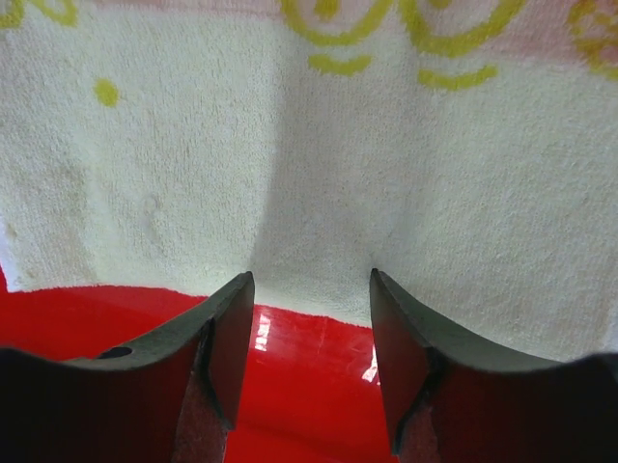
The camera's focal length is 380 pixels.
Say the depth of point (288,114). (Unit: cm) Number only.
12.7
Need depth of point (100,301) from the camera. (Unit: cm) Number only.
20.5
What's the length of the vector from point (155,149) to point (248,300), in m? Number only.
0.066
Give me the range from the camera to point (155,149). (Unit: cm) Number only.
14.2
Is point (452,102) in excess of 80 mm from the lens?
Yes
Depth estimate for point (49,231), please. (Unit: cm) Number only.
15.8
